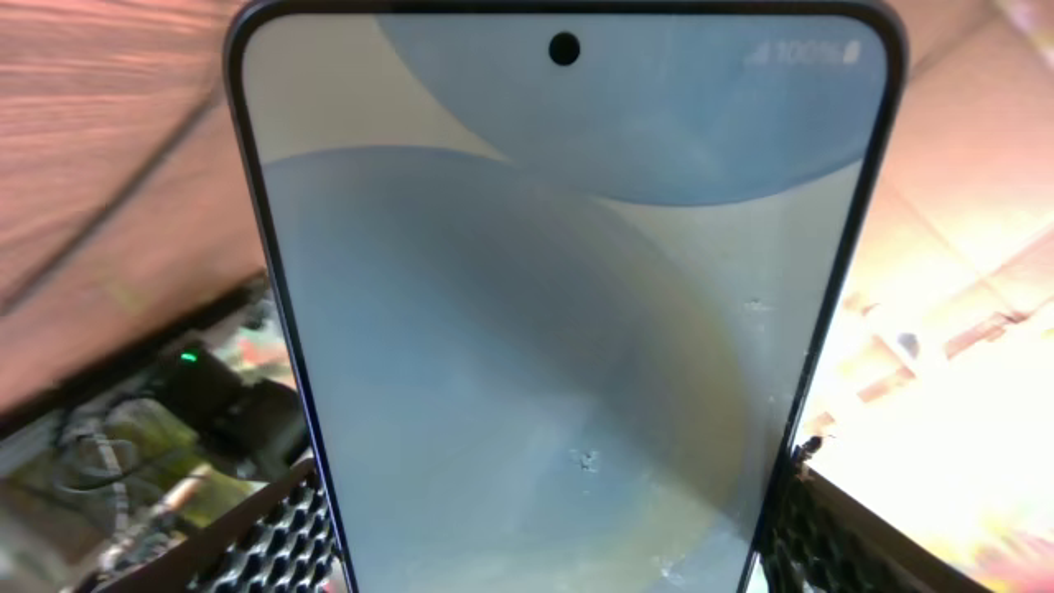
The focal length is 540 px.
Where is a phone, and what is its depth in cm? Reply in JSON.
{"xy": [562, 178], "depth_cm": 6.7}
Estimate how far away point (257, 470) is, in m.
0.45
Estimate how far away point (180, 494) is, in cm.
46.6
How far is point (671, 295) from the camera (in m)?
0.07
